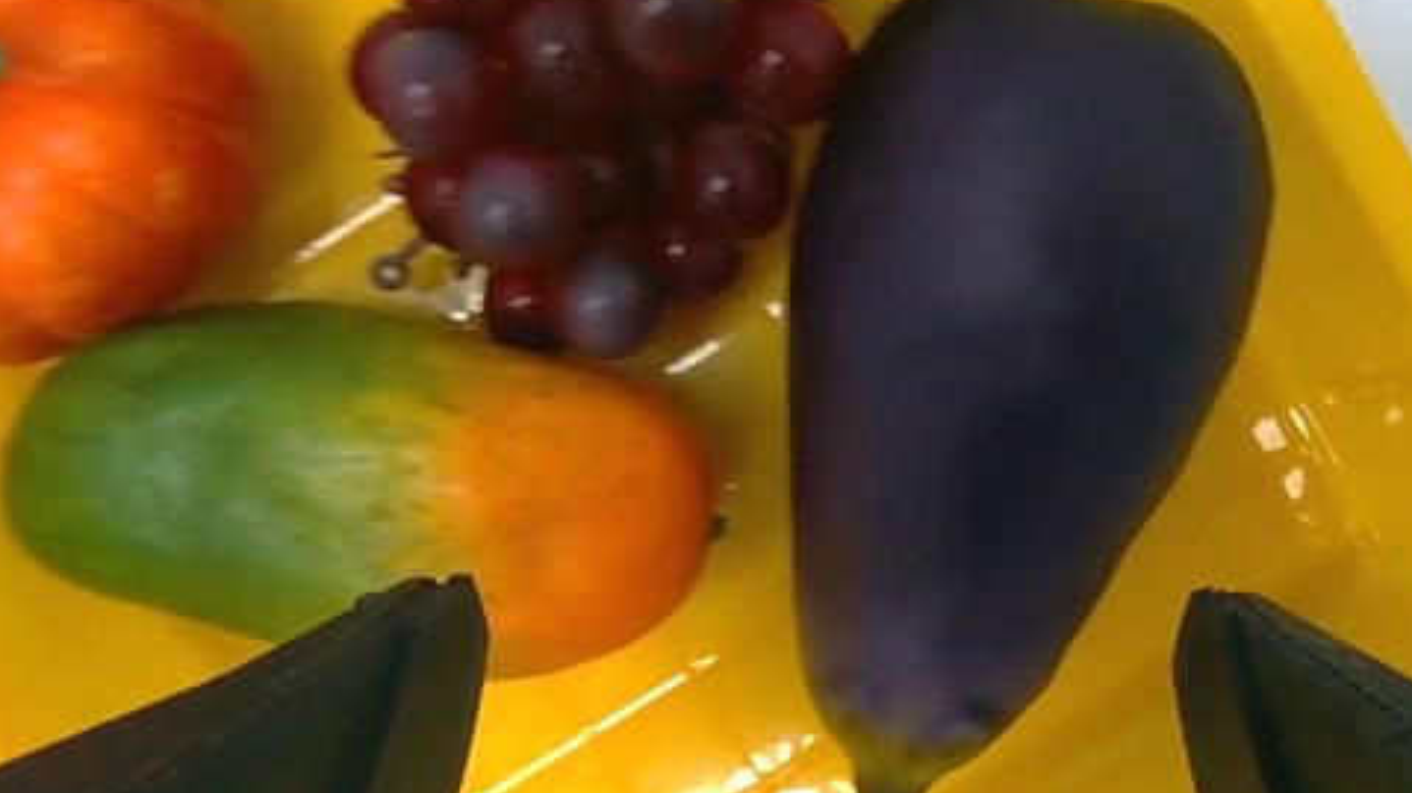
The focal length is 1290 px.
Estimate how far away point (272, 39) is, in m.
0.245
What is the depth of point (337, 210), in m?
0.249
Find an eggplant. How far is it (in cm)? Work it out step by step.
Pixel: (1030, 237)
Edges: (791, 340), (1177, 469)
Span in pixels = sqrt((1177 - 791)**2 + (469 - 340)**2) = 407 px
Real span ~ 6.4 cm
Depth = focal length * real span / span in pixels = 1290 * 6.4 / 407 = 20.3 cm
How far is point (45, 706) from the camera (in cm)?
20.8
